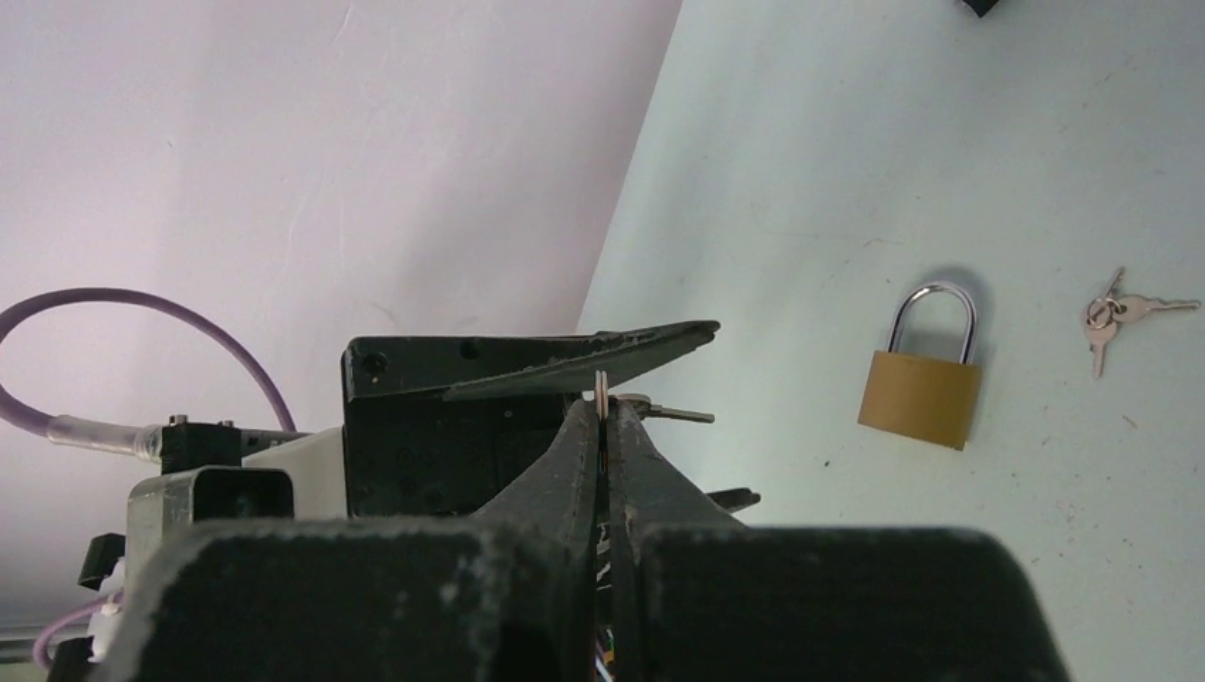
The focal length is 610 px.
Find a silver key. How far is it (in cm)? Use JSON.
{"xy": [1101, 334], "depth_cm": 31.1}
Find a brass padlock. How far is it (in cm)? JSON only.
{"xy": [922, 390], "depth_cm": 36.7}
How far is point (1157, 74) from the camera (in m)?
0.315
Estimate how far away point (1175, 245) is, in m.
0.294
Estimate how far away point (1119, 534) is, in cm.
29.0
